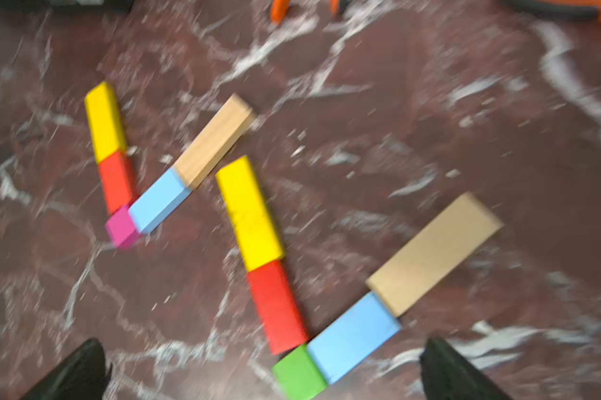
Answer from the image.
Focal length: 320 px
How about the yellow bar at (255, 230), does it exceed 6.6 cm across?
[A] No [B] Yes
A
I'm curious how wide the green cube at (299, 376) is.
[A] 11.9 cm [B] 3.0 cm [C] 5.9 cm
B
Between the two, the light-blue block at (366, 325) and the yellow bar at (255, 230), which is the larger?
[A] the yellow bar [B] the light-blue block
A
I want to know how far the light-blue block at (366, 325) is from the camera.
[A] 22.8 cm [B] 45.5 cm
A
